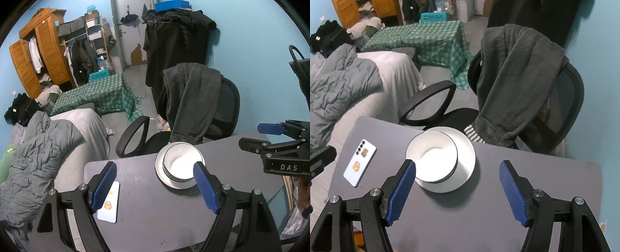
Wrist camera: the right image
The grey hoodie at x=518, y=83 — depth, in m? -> 0.461 m
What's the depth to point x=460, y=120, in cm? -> 70.8 cm
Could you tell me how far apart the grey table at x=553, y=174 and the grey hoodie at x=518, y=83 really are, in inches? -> 12.1 in
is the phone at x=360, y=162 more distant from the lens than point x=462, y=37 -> nope
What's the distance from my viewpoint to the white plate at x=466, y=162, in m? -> 0.361 m
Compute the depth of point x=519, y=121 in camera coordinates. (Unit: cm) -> 53.4 cm
